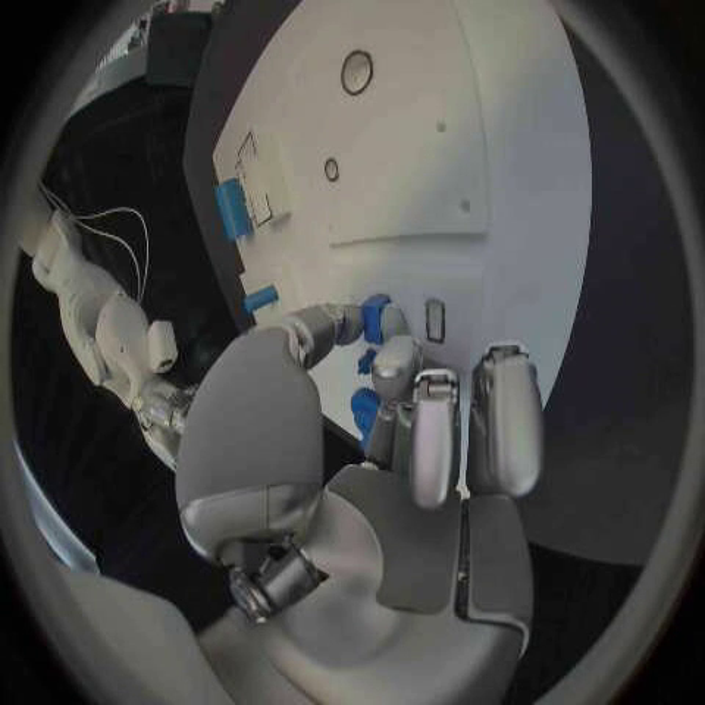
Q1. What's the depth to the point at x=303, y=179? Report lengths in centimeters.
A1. 12 cm, roughly.

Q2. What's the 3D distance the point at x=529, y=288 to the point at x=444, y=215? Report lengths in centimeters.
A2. Approximately 5 cm.

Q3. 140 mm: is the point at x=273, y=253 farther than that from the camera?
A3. Yes.

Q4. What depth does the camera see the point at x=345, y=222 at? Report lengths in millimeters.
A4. About 114 mm from the camera.

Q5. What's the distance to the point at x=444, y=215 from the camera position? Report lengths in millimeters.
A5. About 78 mm from the camera.

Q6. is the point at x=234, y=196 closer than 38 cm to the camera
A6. Yes.

